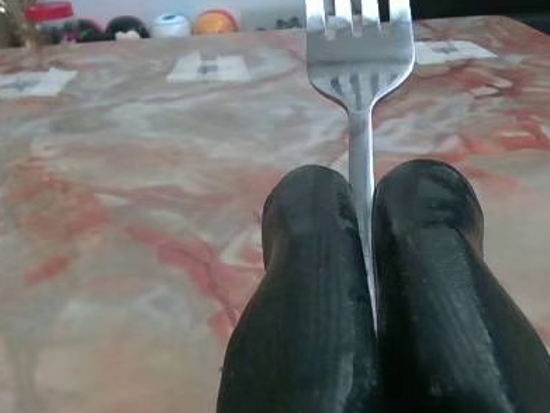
Question: Measure the surface at [180, 33] to the surface at [526, 266], straight line. Give it in meters.
Answer: 1.136

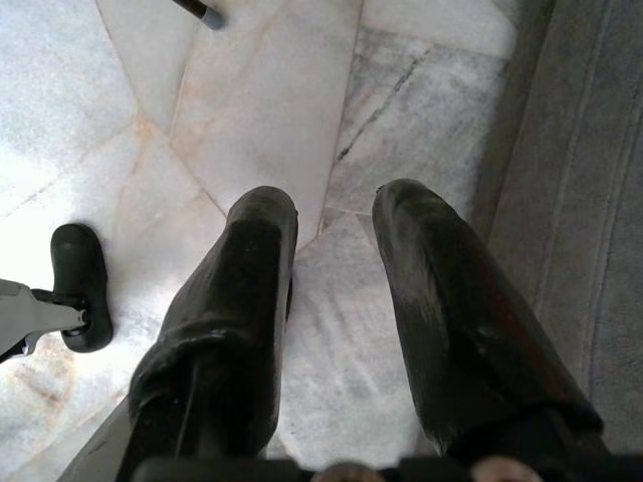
Question: Measure the surface at [176, 129] to the surface at [178, 233], straight line. Give it in meters.
Answer: 0.159

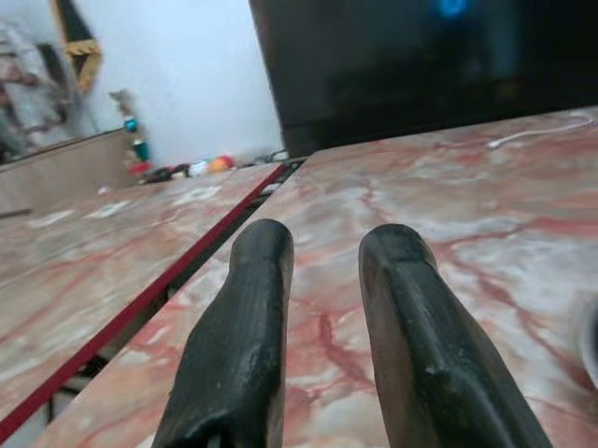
Question: Measure the surface at [527, 143] to the surface at [547, 253], straight line. Give it in meters.
Answer: 0.376

